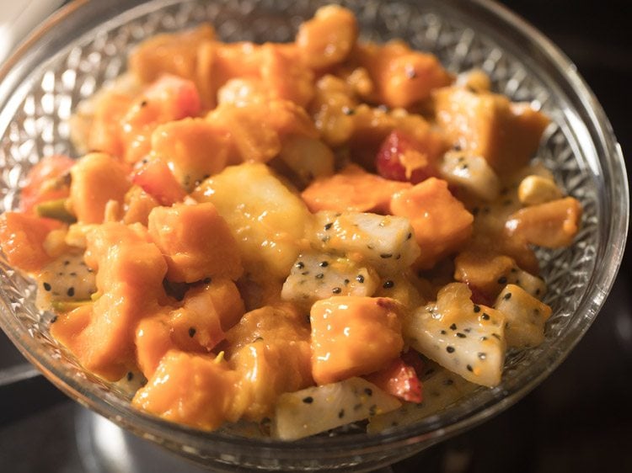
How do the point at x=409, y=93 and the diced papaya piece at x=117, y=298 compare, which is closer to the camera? the diced papaya piece at x=117, y=298
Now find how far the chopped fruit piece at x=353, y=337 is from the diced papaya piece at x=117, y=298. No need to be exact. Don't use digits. six centimetres
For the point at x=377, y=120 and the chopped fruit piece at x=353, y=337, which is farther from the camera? the point at x=377, y=120
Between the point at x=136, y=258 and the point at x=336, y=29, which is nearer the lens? the point at x=136, y=258
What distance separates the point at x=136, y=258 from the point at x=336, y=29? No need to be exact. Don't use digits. eleven centimetres
